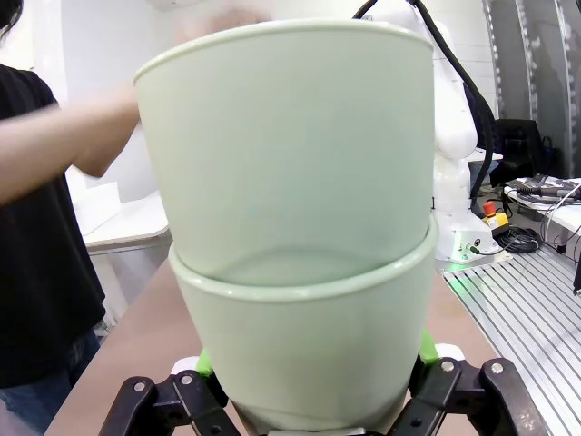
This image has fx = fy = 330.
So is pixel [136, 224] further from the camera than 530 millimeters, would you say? yes
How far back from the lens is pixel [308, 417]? approximately 8.5 centimeters
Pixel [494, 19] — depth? approximately 281.7 centimeters
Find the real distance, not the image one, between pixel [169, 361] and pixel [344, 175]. approximately 47.2 centimeters
